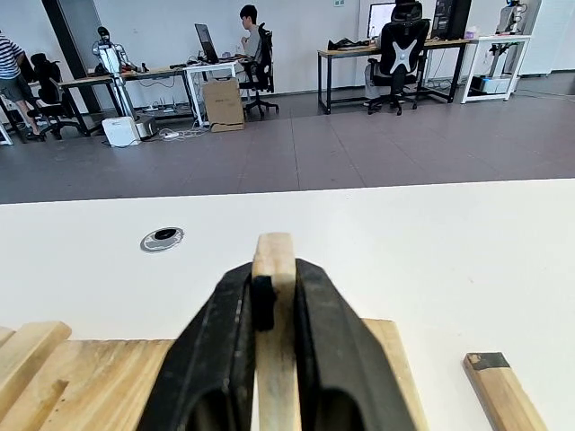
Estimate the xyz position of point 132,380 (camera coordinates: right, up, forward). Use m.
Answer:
(-0.100, -0.094, 0.184)

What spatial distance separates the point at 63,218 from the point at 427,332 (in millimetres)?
527

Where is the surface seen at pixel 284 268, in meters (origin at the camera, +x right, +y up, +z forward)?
(0.001, -0.008, 0.079)

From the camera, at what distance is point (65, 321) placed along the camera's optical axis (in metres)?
0.274

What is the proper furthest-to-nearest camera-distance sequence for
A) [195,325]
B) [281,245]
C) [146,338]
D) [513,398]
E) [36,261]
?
[36,261] > [146,338] > [513,398] > [281,245] > [195,325]

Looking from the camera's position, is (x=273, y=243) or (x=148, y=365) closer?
(x=273, y=243)

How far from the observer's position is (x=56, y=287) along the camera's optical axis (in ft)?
1.037

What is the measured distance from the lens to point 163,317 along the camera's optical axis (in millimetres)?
268

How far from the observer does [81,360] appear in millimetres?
198

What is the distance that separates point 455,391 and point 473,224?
21.9cm

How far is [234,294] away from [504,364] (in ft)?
0.735

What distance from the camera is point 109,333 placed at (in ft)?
0.839

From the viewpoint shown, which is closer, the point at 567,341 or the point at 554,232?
the point at 567,341

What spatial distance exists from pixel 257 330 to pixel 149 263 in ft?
0.964

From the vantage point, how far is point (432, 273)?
0.279m

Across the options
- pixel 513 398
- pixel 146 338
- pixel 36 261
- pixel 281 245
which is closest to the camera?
pixel 281 245

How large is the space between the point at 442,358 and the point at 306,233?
194 mm

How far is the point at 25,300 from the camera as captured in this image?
305mm

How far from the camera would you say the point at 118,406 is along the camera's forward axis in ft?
0.562

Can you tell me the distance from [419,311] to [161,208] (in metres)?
0.379

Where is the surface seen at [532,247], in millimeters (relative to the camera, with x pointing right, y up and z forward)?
(270, -8, 294)

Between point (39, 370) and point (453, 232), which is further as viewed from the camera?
point (453, 232)

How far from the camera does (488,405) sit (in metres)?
0.178
